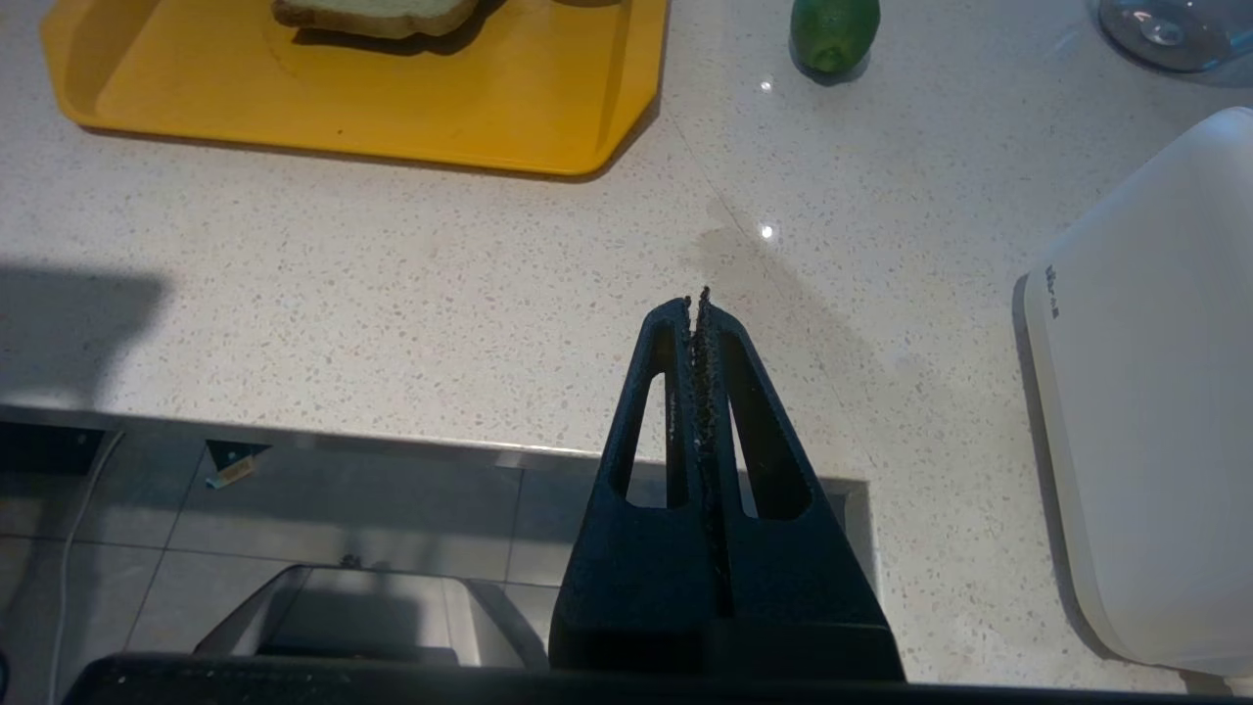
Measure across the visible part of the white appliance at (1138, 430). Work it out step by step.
True size: about 23.1 cm
Edge pixels: (1138, 171), (1138, 660)
Size in the image = 660 - 171 = 489 px
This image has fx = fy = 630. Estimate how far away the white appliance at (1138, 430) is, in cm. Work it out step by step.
Depth = focal length * true size / size in the image = 630 * 23.1 / 489 = 29.8 cm
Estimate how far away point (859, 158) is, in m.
0.442
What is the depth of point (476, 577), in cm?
108.1
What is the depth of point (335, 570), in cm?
104.7
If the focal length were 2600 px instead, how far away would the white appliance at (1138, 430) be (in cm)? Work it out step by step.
Depth = focal length * true size / size in the image = 2600 * 23.1 / 489 = 122.8 cm
